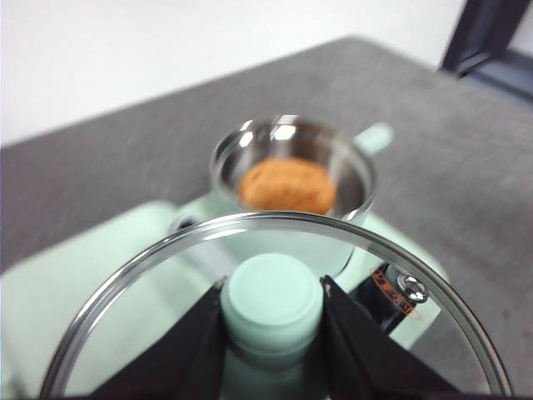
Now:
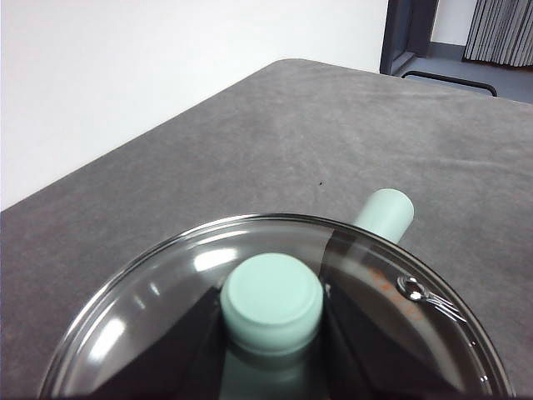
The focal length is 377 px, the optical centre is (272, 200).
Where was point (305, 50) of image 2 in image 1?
[372, 32]
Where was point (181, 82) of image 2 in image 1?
[267, 40]
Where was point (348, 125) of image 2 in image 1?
[384, 97]
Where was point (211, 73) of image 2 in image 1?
[291, 37]
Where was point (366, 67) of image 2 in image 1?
[427, 58]
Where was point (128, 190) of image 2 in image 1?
[219, 107]
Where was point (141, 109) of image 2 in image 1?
[236, 54]
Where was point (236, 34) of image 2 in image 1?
[318, 9]
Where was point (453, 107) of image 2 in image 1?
[472, 101]
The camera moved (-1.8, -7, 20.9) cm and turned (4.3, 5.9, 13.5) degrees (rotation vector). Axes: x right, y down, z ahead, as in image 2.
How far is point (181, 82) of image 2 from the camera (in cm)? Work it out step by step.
Same point in image 1: (267, 40)
Lens distortion: small
Corrected for the turn = (267, 40) rotated by (-4.3, -5.9, -13.5) degrees = (196, 81)
Disparity in x = 196 - 181 = 15 px
Pixels from centre = 196 - 272 = -76 px
Depth = (focal length · move right - pixels from centre · move ahead) / disparity = (377 · (-1.8) - (-76) · 20.9) / 15 = (-678.6 - (-1588.4)) / 15 = 909.8 / 15 = 60.7 cm
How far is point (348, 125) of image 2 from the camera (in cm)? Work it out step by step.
Same point in image 1: (384, 97)
Lens distortion: small
Corrected for the turn = (384, 97) rotated by (-4.3, -5.9, -13.5) degrees = (319, 111)
Disparity in x = 319 - 348 = -29 px
Pixels from centre = 319 - 272 = 47 px
Depth = (focal length · move right - pixels from centre · move ahead) / disparity = (377 · (-1.8) - 47 · 20.9) / (-29) = (-678.6 - 982.3) / (-29) = -1660.9 / (-29) = 57.3 cm
